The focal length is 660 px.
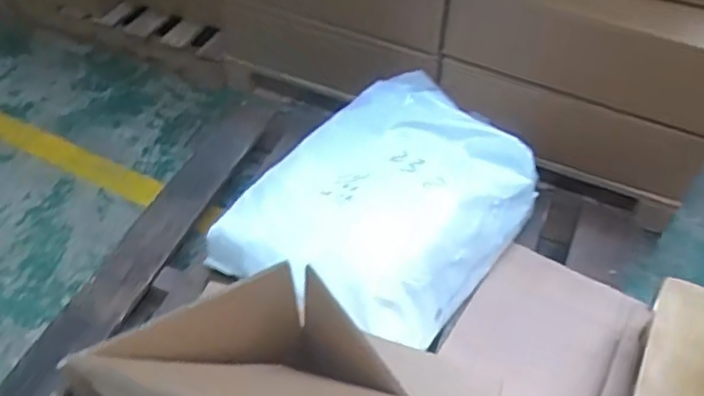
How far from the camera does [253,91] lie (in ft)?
5.83

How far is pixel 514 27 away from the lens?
1398mm

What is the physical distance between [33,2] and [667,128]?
1.69m

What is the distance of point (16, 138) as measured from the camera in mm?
1665

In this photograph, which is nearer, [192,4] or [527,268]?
[527,268]

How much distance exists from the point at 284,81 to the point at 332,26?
0.27 metres

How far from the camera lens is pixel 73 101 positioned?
1769 mm

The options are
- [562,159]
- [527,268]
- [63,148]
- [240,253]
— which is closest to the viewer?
[240,253]

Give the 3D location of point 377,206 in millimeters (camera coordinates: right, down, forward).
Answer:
(46, 15, 1192)

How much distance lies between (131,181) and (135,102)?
0.972ft

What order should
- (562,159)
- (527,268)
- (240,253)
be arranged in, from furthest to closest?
(562,159)
(527,268)
(240,253)

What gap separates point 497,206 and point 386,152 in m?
0.23

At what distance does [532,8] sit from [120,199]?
101.4 centimetres

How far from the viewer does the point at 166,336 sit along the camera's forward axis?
699 millimetres

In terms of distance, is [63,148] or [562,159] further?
[63,148]

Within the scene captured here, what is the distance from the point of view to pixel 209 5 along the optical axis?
1.74 m

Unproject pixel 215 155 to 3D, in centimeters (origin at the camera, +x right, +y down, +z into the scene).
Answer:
(-31.5, -9.8, 151.5)

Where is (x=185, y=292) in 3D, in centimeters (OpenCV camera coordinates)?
(-33.1, 18.8, 130.4)

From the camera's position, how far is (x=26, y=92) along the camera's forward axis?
1.79 metres

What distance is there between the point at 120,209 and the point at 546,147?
98.1 centimetres

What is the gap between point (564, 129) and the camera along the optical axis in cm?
140.4

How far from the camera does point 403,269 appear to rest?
1.13 metres

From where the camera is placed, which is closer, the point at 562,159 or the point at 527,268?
the point at 527,268
